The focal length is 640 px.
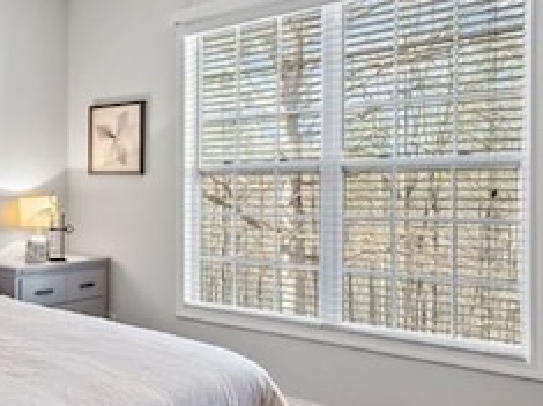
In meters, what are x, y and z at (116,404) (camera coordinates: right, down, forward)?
(-0.45, 0.58, 1.78)

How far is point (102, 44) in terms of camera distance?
14.0 feet

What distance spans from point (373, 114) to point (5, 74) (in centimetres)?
234

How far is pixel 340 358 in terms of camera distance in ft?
11.5

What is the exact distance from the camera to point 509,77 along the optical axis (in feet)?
10.3

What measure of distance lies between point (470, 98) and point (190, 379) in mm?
1897

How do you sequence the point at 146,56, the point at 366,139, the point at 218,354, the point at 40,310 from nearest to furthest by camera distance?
the point at 218,354, the point at 40,310, the point at 366,139, the point at 146,56

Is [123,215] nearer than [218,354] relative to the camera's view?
No

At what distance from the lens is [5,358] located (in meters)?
2.05

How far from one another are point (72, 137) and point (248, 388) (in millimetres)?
2777

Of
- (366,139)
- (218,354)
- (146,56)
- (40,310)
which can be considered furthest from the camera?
(146,56)

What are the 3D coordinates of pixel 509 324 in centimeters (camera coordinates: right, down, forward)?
(98, 53, 316)

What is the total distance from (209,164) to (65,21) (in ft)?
5.43

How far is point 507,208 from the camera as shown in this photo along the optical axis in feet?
10.4

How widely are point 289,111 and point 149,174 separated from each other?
1.02 m

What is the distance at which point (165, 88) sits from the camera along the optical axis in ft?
13.2

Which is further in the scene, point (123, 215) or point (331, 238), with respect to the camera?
point (123, 215)

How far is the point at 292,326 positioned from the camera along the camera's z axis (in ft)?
11.9

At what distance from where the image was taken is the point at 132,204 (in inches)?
163

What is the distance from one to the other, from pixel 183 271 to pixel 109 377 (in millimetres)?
2015

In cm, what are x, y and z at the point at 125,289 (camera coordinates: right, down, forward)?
(-98, 58, 416)

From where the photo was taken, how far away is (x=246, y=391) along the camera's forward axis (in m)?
2.25

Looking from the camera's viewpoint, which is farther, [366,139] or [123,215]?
[123,215]
